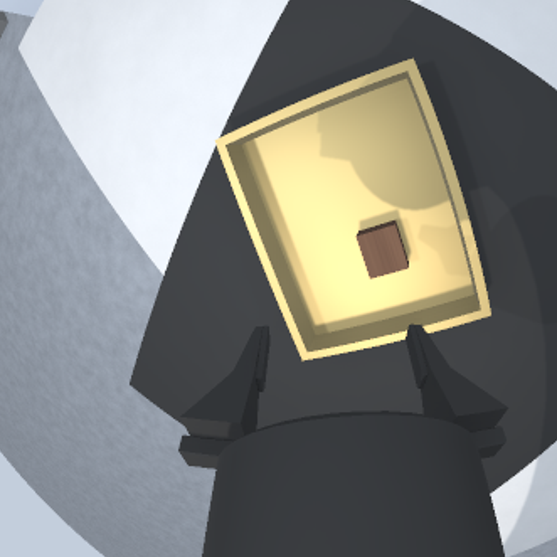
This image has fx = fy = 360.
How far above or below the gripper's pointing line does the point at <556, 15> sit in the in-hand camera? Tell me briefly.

The point at <556, 15> is 13.4 centimetres up.

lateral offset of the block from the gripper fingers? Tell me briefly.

3.4 centimetres to the right.

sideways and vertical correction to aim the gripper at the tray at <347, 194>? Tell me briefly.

Jog 1.3 centimetres to the right and 0.0 centimetres up.

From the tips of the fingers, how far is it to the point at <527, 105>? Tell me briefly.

The gap is 18.4 centimetres.

